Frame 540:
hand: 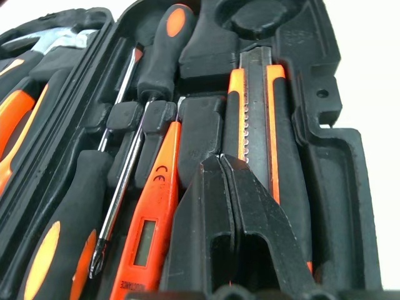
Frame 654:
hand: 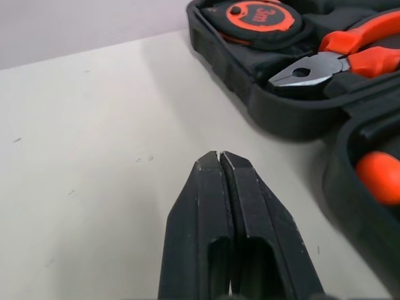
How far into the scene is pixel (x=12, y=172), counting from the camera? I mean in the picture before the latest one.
12.9 cm.
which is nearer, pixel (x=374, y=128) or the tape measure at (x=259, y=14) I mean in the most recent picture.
Pixel (x=374, y=128).
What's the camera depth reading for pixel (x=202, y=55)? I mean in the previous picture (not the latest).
14.4 cm.
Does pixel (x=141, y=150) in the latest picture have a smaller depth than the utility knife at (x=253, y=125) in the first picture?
No.
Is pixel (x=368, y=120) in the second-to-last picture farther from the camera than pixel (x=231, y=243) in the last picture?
Yes.
